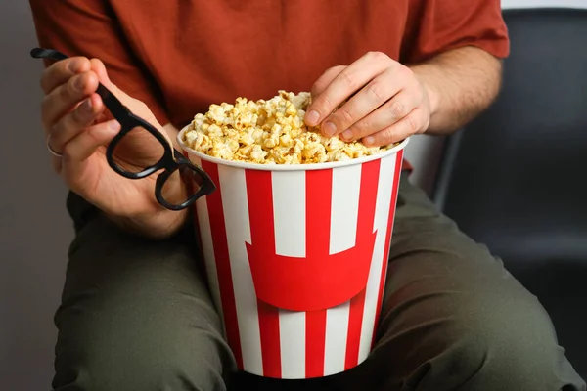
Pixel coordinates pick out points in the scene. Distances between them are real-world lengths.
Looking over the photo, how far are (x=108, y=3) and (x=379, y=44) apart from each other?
16.2 inches

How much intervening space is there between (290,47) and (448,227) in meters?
0.38

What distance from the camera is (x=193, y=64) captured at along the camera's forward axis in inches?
34.0

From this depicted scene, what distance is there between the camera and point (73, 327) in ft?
2.25

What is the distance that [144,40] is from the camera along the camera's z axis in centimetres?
82

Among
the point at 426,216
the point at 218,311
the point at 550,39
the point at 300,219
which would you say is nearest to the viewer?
the point at 300,219

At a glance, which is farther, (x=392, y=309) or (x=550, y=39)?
(x=550, y=39)

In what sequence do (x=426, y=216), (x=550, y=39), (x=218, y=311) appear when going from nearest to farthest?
(x=218, y=311), (x=426, y=216), (x=550, y=39)

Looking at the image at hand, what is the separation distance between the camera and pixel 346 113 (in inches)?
25.4

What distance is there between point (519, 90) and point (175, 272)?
30.9 inches

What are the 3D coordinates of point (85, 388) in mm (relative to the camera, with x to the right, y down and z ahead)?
(-227, 211, 621)

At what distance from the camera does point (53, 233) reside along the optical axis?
4.09ft

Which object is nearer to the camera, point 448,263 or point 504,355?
point 504,355

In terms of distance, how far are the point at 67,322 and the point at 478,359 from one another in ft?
1.64

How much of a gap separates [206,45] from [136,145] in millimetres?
244

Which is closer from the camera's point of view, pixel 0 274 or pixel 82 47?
pixel 82 47

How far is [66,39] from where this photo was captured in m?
0.83

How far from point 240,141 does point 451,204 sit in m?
0.65

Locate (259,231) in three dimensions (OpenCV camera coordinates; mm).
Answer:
(-39, 41, 656)

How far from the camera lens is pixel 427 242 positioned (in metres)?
0.85

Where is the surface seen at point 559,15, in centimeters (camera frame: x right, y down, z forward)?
(52, -35, 111)

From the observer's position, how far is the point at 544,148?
1.14 meters

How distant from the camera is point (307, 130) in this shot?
0.67 meters
